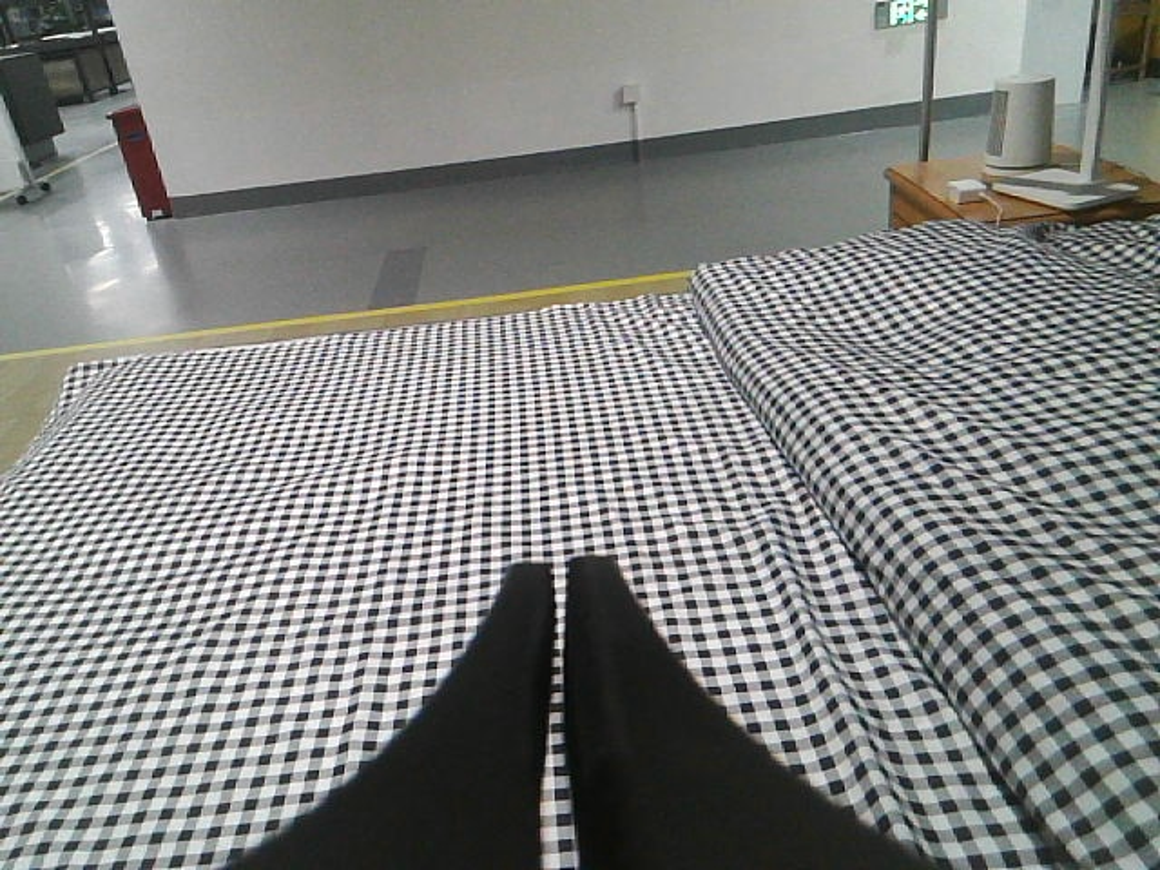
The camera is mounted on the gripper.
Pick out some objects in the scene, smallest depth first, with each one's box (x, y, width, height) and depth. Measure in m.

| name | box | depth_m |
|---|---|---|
| white cylindrical object | [986, 74, 69, 95] | 1.790 |
| brown wooden table | [884, 147, 276, 81] | 1.878 |

